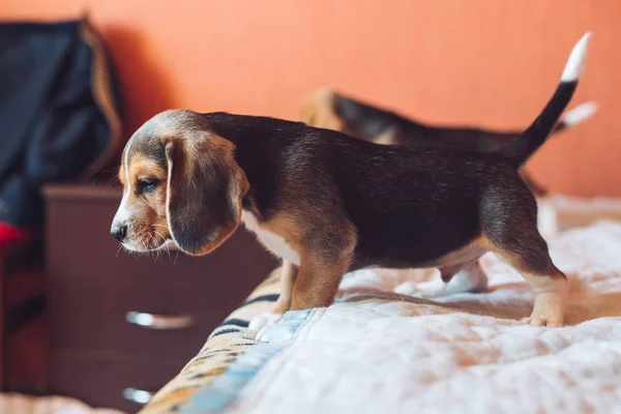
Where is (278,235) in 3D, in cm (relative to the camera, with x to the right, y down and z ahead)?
(-4, 3, 80)

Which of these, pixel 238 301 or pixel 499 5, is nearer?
pixel 238 301

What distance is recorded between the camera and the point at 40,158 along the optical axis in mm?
1821

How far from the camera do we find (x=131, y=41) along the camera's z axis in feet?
7.04

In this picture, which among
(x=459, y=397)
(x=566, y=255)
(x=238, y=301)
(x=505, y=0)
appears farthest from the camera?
(x=505, y=0)

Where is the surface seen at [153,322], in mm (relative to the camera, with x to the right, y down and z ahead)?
(-401, 295, 1719)

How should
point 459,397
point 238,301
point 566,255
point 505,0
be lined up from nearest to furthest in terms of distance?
point 459,397, point 566,255, point 238,301, point 505,0

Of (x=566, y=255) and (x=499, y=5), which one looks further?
(x=499, y=5)

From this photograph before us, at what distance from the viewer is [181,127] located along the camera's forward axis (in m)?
0.75

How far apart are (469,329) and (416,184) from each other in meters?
0.20

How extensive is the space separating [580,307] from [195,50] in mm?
1530

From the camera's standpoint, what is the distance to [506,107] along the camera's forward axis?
6.85ft

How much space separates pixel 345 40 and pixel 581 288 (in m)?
1.28

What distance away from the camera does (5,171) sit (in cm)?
186

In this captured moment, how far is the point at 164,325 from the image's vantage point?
67.9 inches

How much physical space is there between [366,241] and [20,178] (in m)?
1.34

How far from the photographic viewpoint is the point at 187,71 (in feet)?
6.97

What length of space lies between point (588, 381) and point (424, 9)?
1.65 m

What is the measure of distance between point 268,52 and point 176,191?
1459 mm

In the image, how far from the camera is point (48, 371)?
5.98ft

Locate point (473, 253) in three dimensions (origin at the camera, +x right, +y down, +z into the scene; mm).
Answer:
(212, 60, 876)

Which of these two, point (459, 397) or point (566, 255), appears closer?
point (459, 397)

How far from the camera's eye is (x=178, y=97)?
83.7 inches
